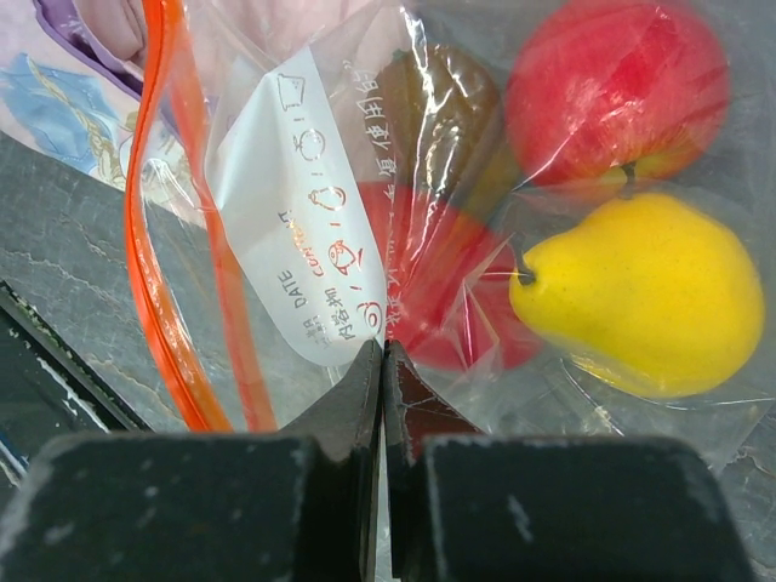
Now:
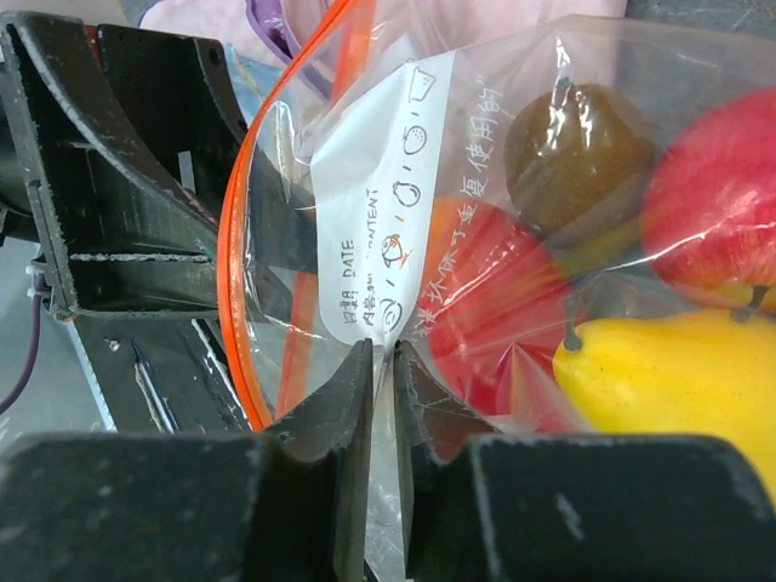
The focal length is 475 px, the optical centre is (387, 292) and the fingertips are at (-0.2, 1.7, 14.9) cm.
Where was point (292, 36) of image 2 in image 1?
[98, 43]
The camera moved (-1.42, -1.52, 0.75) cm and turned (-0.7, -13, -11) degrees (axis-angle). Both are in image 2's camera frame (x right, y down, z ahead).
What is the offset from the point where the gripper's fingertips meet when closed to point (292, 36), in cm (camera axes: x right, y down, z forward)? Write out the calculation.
Same point in image 1: (98, 43)
Lens distortion: small, but there's too little parallax to triangulate reliably
Depth ≈ 28.4 cm
Right of the camera = (x - centre x) × depth / focal length = (292 - 387) × 28.4 / 475 = -5.7 cm
Down from the camera = (y - centre y) × depth / focal length = (36 - 292) × 28.4 / 475 = -15.3 cm
From the fingertips = (right, down, depth) - fingertips = (-5.7, -15.3, 28.4) - (-0.2, 1.7, 14.9) = (-5.5, -17.0, 13.5) cm
Between the fingers? no
